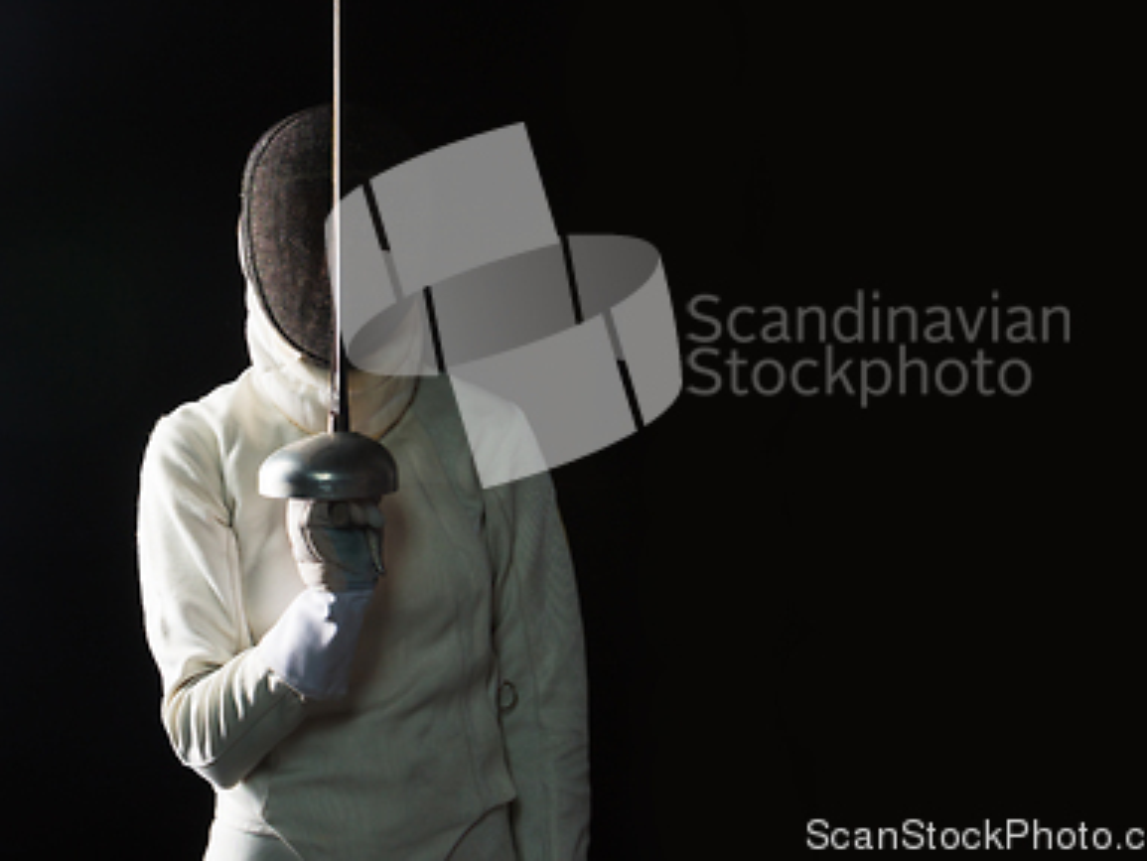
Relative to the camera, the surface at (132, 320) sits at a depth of 2.7 meters.
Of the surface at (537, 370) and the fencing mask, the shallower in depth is the fencing mask.
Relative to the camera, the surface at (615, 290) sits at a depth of 2.9 meters.
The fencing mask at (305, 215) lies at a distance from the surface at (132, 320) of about 0.5 meters.
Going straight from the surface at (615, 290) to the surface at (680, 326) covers 0.1 meters.
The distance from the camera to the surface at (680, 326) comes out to 2.9 meters.
